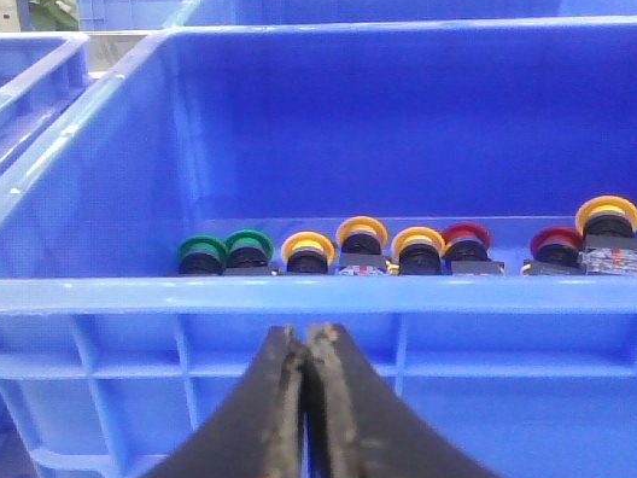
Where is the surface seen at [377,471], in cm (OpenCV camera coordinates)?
(0.6, 2.6, 6.6)

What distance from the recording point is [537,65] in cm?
43.9

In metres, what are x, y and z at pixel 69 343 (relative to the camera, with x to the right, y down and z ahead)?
(-0.073, 0.030, 0.172)

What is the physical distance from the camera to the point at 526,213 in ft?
1.65

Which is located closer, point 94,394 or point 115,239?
point 94,394

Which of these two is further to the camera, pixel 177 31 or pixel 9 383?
pixel 177 31

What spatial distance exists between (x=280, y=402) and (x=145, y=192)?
30.2cm

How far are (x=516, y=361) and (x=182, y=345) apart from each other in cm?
9.7

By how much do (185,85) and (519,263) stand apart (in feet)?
0.94

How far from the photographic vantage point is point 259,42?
43.0cm

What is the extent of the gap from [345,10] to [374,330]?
63.9 centimetres

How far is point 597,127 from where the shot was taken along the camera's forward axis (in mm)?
464

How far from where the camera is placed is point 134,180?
344 mm

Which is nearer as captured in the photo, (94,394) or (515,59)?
(94,394)

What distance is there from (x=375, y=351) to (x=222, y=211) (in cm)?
34.5

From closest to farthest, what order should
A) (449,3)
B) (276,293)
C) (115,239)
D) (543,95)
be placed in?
1. (276,293)
2. (115,239)
3. (543,95)
4. (449,3)

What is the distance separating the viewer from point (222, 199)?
495 millimetres

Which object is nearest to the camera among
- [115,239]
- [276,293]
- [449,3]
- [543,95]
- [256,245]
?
[276,293]

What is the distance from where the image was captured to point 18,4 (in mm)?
1226

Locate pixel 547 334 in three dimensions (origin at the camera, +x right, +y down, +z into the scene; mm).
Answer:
(65, 27, 172)

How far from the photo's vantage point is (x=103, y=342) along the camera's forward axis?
0.565 feet

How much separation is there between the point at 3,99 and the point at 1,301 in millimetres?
198

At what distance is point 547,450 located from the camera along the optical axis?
0.662 feet
